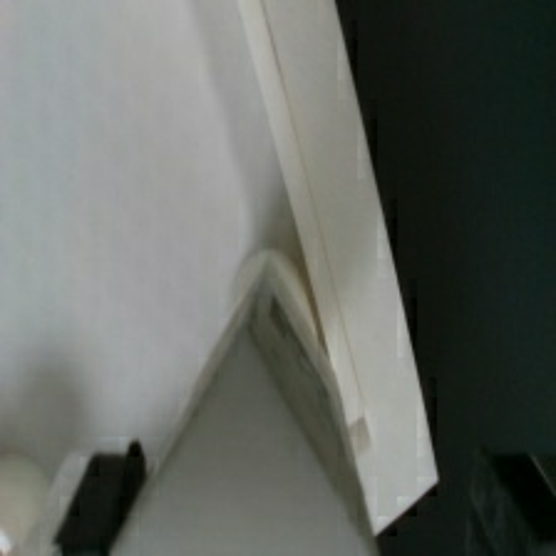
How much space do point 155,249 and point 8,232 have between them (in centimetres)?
5.4

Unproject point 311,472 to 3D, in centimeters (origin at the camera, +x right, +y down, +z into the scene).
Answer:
(0.5, 1.8, 6.4)

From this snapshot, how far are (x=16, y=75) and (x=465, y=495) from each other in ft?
0.683

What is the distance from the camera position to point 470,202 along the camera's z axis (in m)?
0.162

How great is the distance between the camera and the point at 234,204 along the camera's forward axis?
154 millimetres

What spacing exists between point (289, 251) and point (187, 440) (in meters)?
0.100

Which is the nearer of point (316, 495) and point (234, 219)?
point (316, 495)

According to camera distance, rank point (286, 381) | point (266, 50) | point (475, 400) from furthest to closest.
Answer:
point (475, 400) > point (266, 50) > point (286, 381)

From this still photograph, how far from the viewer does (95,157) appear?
14.8 centimetres

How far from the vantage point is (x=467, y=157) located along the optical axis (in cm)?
16.0

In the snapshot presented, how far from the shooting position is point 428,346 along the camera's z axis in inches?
6.66

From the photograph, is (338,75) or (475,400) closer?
(338,75)

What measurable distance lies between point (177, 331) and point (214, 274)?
2.0 cm

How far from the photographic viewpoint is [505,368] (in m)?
0.174

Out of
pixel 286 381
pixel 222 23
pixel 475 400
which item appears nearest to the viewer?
pixel 286 381

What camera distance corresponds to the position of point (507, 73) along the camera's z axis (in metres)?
0.157

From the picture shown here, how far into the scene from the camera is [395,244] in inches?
6.38

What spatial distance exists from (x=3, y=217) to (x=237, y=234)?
0.087 meters

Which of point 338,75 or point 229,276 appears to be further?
point 229,276

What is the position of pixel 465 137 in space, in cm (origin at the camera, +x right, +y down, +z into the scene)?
(7.4, -3.1, 15.9)

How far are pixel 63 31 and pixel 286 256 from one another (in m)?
0.094

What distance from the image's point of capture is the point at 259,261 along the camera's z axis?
6.06 inches

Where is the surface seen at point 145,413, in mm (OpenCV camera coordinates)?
(-56, 32, 162)
